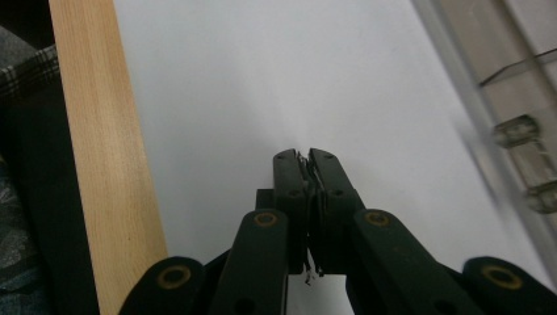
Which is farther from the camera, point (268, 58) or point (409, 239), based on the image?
point (268, 58)

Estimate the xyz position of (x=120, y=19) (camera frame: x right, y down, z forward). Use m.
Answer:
(-0.084, -0.074, 0.151)

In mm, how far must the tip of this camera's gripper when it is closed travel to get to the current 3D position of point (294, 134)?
24

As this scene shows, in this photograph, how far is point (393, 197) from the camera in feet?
0.394

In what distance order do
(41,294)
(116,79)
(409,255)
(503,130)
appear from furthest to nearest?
(41,294), (116,79), (503,130), (409,255)

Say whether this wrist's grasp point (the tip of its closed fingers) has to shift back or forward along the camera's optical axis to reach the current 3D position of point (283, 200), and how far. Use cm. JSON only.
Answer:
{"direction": "back", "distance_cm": 3.6}

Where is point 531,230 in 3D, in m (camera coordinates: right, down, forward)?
(0.100, 0.029, 0.112)

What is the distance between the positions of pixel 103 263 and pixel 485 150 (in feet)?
0.632

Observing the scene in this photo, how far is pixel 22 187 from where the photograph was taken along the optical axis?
0.214 metres

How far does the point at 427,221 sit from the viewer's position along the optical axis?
0.384 ft

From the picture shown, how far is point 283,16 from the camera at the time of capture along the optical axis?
0.140m

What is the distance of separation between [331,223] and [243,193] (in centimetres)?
6.0

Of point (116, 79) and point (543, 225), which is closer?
point (543, 225)

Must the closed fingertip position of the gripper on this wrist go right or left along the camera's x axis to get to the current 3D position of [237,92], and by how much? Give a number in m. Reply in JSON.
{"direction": "left", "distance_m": 0.028}

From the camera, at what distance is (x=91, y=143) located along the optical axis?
0.164m

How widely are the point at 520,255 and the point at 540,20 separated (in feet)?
0.333

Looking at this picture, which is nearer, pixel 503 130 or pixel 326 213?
pixel 326 213

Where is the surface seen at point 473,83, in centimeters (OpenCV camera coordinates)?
(8.5, -3.2, 12.4)

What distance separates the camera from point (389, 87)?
12.8cm

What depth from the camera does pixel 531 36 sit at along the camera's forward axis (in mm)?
124

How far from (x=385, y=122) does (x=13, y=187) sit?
25.9 centimetres

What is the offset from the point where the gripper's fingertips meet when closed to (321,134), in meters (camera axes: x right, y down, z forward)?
(0.010, -0.017, 0.016)

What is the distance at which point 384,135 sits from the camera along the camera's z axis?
0.409 ft

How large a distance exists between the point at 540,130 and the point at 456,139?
27 mm

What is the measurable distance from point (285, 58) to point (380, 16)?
0.160ft

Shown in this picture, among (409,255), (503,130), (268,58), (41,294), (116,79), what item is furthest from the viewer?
(41,294)

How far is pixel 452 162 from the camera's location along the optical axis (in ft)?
0.392
